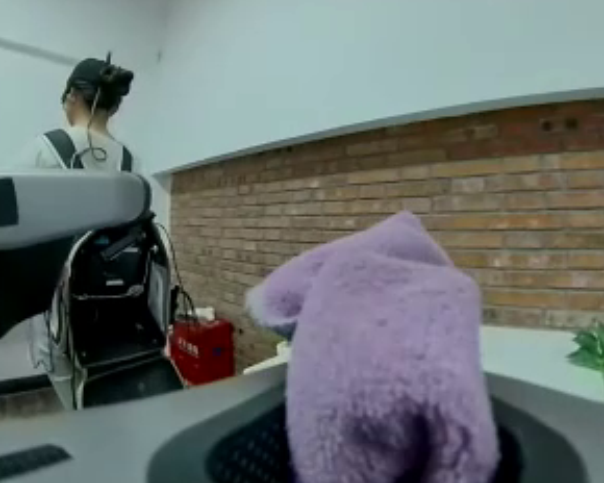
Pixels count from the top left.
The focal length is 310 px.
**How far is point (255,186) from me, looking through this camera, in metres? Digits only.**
1.60

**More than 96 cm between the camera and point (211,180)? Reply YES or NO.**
YES

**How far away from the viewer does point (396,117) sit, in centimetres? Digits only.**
92

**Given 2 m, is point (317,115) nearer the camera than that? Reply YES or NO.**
YES

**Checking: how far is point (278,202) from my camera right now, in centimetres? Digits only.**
149

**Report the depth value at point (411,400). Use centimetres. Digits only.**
7

